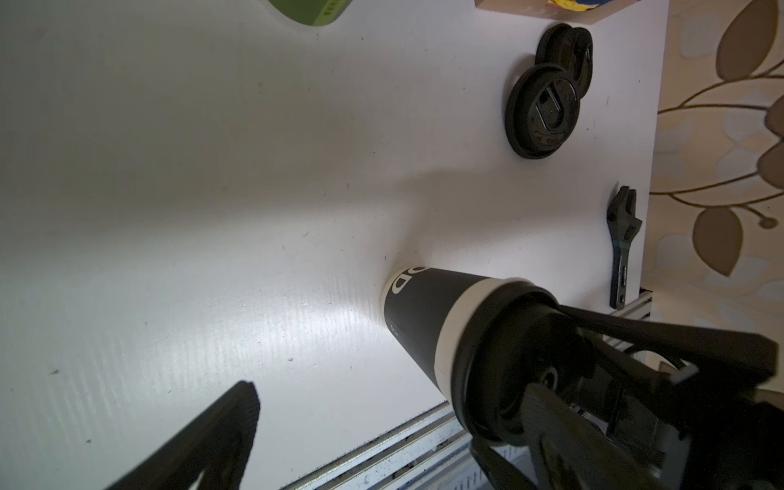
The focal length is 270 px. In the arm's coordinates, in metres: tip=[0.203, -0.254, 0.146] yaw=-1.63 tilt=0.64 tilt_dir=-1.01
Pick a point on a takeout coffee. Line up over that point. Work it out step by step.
Takeout coffee: pixel (428, 317)
Spot straight below the gripper: (297, 298)
Error right in the picture ~ 0.065 m
Error up in the picture ~ -0.003 m
Picture right, in the arm's axes = (cos(yaw), sin(yaw)) = (cos(-1.63), sin(-1.63)) = (-0.059, -0.998)
Picture up, in the arm's axes = (-sin(yaw), cos(yaw)) = (0.998, -0.059)
Move = error right * picture right + error up * picture up = 0.065 * (-0.059, -0.998) + (-0.003) * (0.998, -0.059) = (-0.007, -0.065) m
Goal = tip + move = (0.203, -0.254) + (-0.007, -0.065) = (0.196, -0.319) m
Distance to move = sqrt((-0.007)**2 + (-0.065)**2) = 0.065 m
Lined up already (within 0.02 m)? 0.065 >= 0.02, so no
